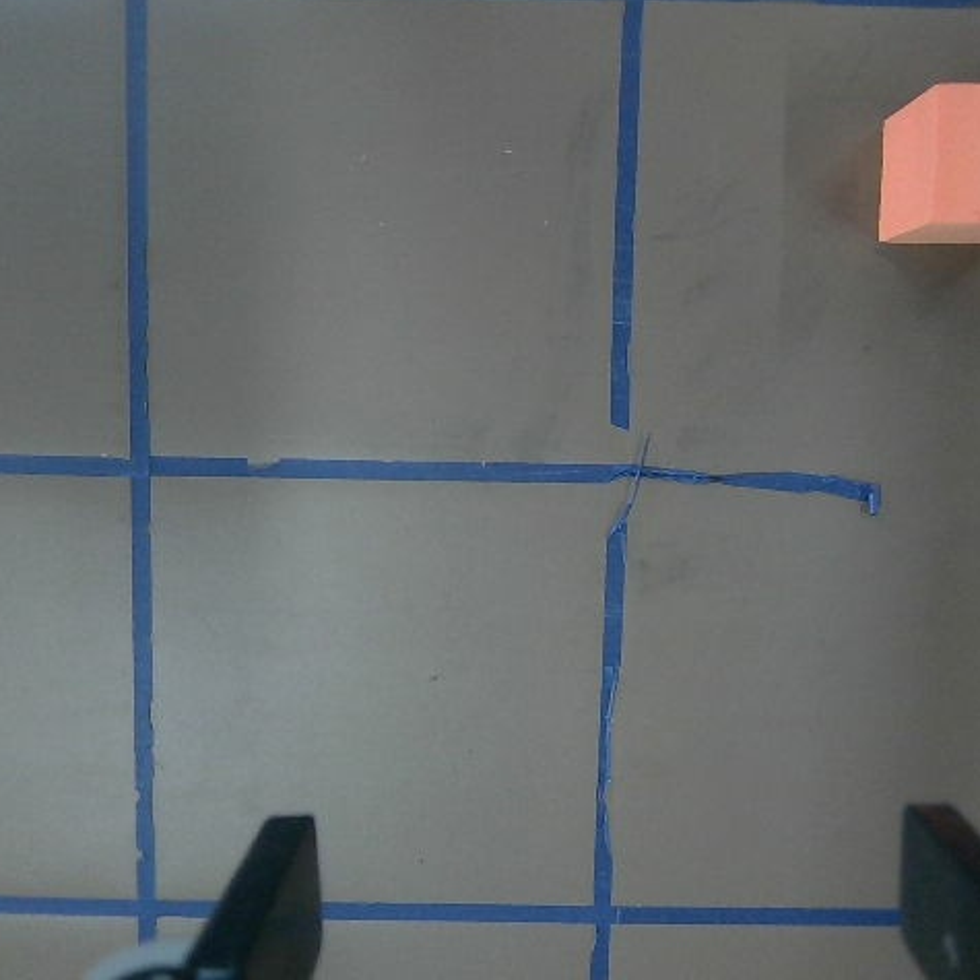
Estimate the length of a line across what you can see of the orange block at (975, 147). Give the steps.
True size ~ 7.0 cm
Endpoints: (973, 242), (977, 83)
Apparent size = sqrt((977 - 973)**2 + (242 - 83)**2) = 159 px
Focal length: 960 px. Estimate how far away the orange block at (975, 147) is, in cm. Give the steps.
Distance from the camera = focal length * true size / apparent size = 960 * 7.0 / 159 = 42.3 cm
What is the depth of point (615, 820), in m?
0.509
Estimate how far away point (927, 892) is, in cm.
13.6
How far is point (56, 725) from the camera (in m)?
0.501
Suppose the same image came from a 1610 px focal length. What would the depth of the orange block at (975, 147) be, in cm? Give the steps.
Distance from the camera = focal length * true size / apparent size = 1610 * 7.0 / 159 = 70.9 cm
